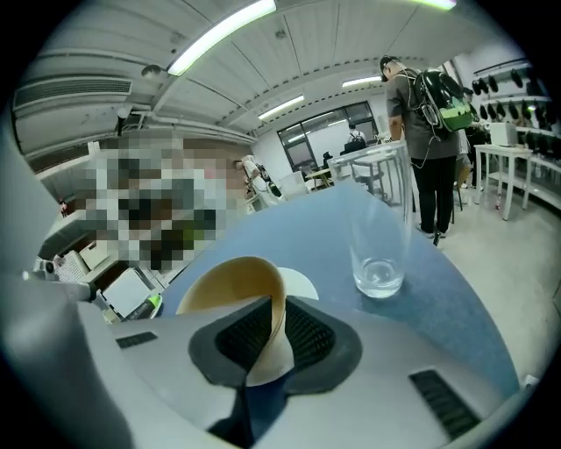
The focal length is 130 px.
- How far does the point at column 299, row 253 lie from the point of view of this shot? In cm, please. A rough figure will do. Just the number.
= 24
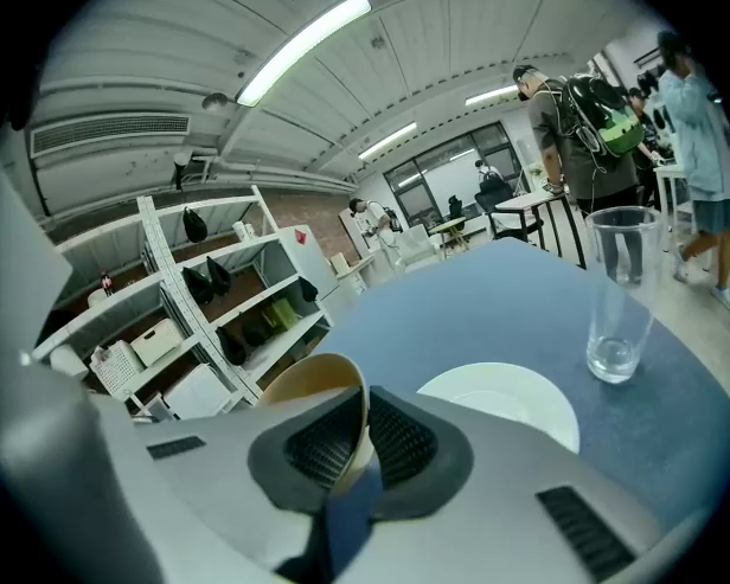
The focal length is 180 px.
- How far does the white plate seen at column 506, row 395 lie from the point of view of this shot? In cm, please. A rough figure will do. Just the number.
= 13
